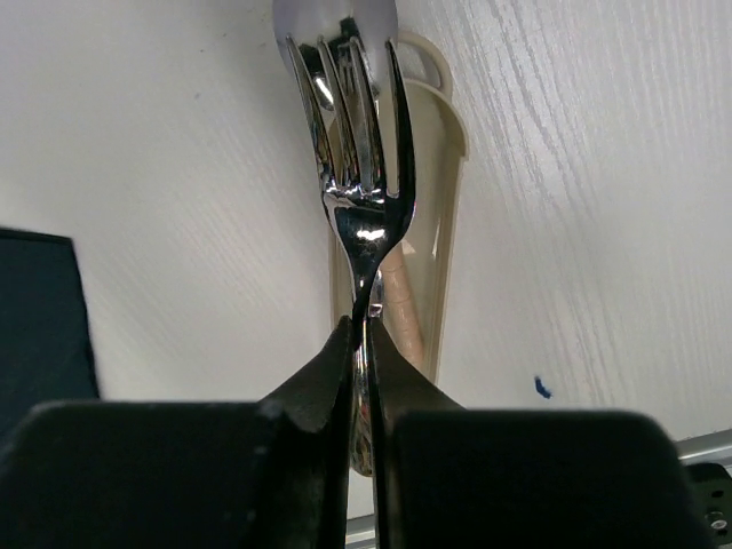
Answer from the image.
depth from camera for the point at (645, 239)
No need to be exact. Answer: 0.19 meters
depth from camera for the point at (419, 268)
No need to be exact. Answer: 0.19 meters
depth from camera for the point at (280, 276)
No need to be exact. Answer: 0.20 meters
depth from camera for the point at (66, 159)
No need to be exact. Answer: 0.18 meters
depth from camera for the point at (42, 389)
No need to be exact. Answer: 0.24 meters
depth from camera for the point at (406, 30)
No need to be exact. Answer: 0.15 meters
